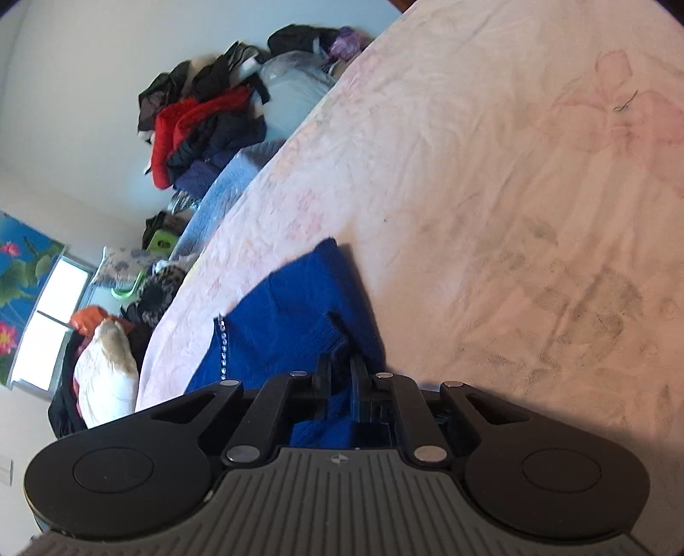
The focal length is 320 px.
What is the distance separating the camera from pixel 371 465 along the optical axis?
0.054m

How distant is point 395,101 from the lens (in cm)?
22.0

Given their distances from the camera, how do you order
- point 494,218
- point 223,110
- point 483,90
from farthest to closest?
point 223,110 > point 483,90 > point 494,218

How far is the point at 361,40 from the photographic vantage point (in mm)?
1309

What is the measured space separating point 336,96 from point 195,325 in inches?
12.83

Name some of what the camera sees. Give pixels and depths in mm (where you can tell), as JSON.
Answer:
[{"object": "light-blue quilt", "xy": [226, 183], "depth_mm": 646}, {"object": "window", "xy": [47, 320]}, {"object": "sheet", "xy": [491, 192], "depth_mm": 128}]

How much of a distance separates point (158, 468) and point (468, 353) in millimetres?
107

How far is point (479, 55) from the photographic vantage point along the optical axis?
0.529 feet

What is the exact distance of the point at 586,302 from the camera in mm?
83

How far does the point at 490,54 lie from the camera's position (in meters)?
0.153

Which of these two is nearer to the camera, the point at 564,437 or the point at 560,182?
the point at 564,437

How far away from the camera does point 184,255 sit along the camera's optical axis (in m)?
0.759

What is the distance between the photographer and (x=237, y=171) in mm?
623

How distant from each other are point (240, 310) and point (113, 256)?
7.145ft

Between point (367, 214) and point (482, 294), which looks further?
point (367, 214)

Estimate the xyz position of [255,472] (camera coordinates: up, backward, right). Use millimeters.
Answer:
(-34, -50, -16)

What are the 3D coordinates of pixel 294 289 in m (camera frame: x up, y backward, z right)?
(-0.003, -0.205, -0.029)

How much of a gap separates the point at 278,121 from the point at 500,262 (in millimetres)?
1534
